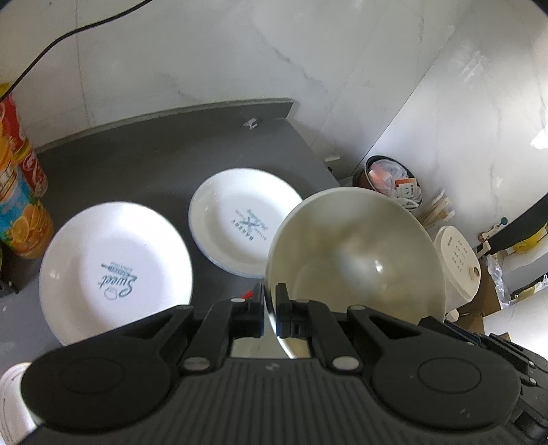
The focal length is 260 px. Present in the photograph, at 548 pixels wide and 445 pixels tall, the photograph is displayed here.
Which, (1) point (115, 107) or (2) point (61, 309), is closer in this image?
(2) point (61, 309)

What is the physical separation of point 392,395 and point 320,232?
164mm

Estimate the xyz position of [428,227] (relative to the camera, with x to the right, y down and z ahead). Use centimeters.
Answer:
(54.9, -0.5, 77.0)

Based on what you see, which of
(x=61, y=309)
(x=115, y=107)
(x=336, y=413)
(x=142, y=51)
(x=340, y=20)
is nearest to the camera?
(x=336, y=413)

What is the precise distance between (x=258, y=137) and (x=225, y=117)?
7.9cm

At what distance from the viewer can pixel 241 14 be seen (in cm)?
29.7

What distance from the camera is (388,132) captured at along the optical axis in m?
0.916

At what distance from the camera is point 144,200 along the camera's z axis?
0.355 metres

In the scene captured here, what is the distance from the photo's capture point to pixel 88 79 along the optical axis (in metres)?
0.256

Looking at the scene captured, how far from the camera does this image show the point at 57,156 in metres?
0.306

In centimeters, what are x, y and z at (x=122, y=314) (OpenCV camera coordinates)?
(-18.4, 10.6, 26.4)

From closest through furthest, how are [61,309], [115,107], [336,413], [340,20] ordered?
[336,413] < [61,309] < [115,107] < [340,20]

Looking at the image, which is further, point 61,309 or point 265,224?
point 265,224

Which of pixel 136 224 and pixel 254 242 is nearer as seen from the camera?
pixel 136 224

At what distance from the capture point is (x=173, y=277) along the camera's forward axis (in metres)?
0.296

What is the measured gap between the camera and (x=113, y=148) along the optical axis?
14.86 inches

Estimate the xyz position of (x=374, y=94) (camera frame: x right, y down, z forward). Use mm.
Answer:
(320, -417, 668)

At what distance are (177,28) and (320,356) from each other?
419 mm

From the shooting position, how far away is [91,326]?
0.778 ft

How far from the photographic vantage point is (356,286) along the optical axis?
215mm

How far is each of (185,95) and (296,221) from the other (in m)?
0.358

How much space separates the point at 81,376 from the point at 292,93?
600mm

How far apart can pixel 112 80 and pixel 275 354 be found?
463 millimetres
